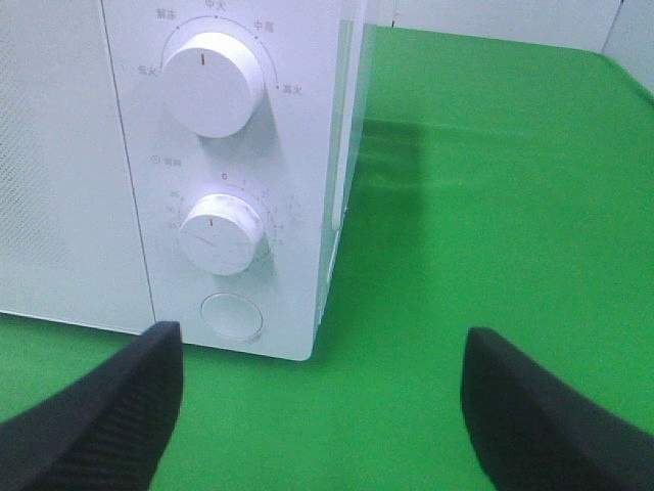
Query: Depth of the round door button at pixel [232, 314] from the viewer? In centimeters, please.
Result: Around 28.6 centimeters.
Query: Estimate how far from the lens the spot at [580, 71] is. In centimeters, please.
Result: Around 86.6 centimeters.
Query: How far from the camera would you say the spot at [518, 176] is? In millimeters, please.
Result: Around 550 millimeters.
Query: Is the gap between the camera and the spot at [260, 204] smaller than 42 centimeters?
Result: Yes.
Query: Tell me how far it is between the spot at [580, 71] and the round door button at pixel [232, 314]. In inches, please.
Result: Around 32.0 inches.
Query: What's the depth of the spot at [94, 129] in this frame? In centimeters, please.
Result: Around 23.5 centimeters.
